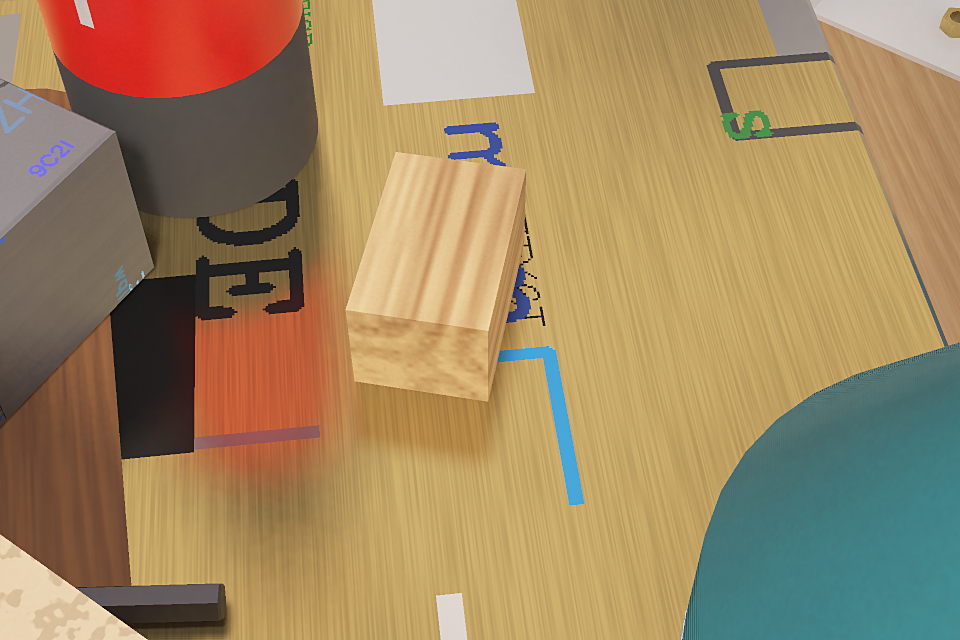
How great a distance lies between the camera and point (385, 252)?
31.0 centimetres

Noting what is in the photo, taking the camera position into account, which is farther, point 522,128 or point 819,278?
point 522,128

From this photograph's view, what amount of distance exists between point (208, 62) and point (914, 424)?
222mm

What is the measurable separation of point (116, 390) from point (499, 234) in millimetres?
93

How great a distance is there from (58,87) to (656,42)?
16.2 centimetres

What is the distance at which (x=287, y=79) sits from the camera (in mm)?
337

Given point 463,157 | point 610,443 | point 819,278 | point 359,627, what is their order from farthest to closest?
point 463,157 > point 819,278 > point 610,443 > point 359,627

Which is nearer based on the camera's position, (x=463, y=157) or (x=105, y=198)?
(x=105, y=198)

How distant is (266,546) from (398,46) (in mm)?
157

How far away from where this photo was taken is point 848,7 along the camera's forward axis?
5.392 feet

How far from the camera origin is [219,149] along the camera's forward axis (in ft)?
1.10

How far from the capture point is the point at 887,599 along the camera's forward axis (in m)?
0.12

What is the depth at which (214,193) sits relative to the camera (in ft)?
1.13

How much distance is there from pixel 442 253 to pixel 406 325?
0.02 meters

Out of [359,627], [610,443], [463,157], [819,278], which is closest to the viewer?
[359,627]

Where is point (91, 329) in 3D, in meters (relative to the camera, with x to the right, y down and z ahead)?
(-0.089, 0.002, 0.328)

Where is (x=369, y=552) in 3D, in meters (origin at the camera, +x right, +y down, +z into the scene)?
(-0.023, 0.048, 0.294)

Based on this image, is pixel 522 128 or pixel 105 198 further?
pixel 522 128

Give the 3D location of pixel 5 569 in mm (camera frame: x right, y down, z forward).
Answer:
(-52, 27, 157)

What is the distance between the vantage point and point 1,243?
287 mm

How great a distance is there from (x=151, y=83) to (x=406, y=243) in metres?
0.07

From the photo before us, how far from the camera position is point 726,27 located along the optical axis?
0.40m

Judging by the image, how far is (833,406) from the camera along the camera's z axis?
147mm
